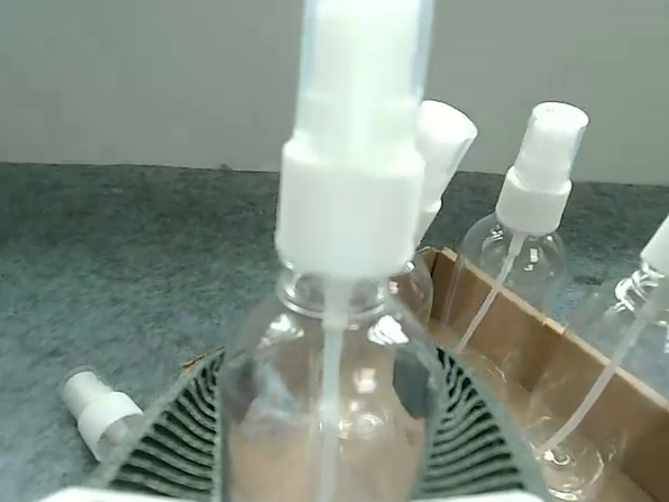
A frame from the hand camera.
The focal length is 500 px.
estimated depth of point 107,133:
0.388 metres
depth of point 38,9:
0.334 metres
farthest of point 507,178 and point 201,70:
point 201,70
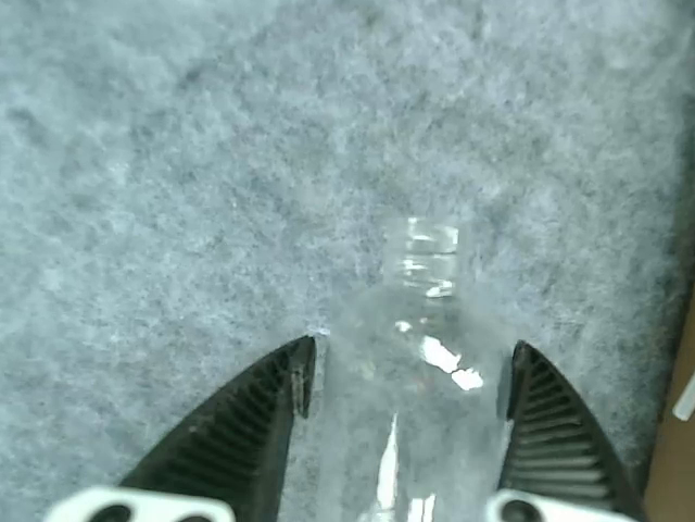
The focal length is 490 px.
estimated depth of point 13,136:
0.114 metres
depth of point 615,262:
0.134 metres
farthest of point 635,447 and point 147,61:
point 635,447
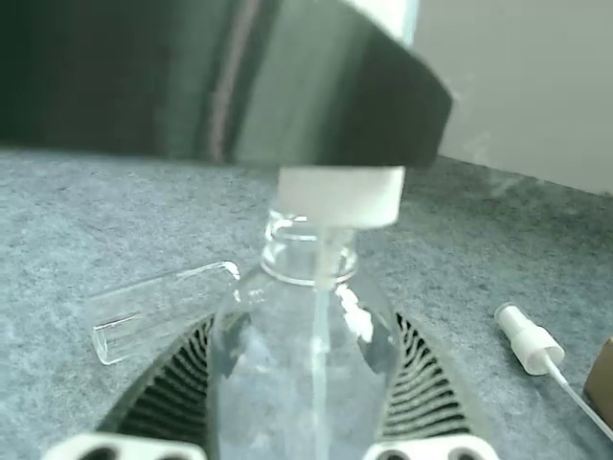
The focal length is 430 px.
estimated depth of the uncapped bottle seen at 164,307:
0.291 metres
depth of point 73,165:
0.460 metres
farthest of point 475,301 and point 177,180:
point 177,180
